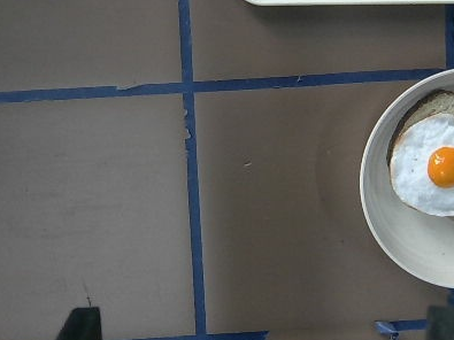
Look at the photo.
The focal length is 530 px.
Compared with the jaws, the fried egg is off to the right.
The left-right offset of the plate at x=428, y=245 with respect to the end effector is 18.0 centimetres right.
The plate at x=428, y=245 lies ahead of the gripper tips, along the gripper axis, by 32.8 centimetres.
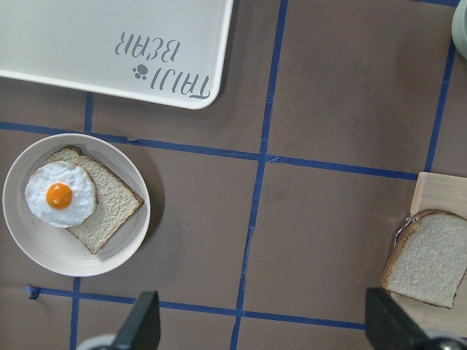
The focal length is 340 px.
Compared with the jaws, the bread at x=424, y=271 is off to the right.
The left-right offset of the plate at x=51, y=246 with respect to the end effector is 27.6 centimetres left.
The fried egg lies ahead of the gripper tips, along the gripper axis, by 28.9 centimetres.
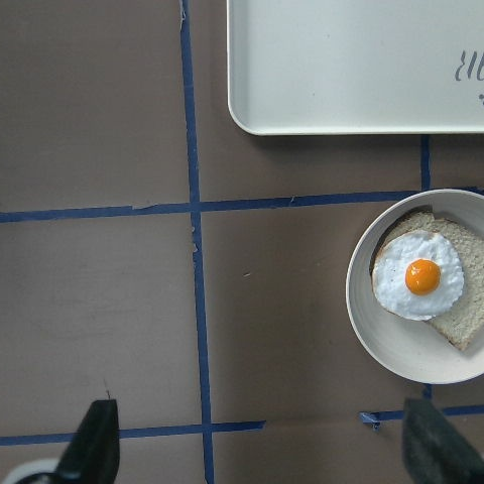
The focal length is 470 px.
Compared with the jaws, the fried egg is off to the right.
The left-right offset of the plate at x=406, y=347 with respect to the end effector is 18.2 centimetres right.
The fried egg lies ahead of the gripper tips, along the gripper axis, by 30.0 centimetres.
